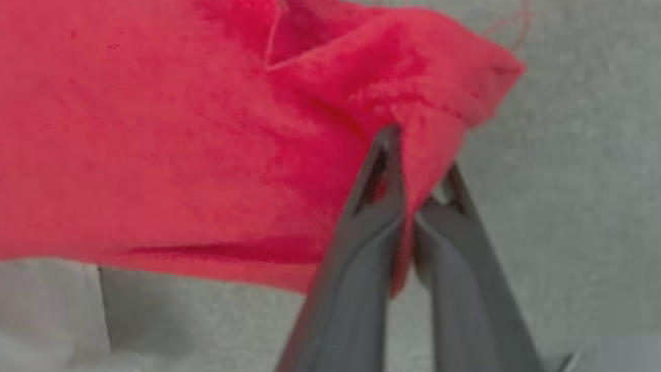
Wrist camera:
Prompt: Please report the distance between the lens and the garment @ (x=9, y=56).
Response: approx. 16.4 centimetres

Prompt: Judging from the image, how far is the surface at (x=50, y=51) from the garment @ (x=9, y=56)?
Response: approx. 1.4 centimetres

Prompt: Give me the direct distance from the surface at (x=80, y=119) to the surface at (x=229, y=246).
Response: approx. 6.1 centimetres

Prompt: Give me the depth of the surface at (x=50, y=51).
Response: approx. 16.1 centimetres

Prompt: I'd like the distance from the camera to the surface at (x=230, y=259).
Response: approx. 16.0 centimetres

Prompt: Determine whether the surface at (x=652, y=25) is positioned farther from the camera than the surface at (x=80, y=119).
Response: no

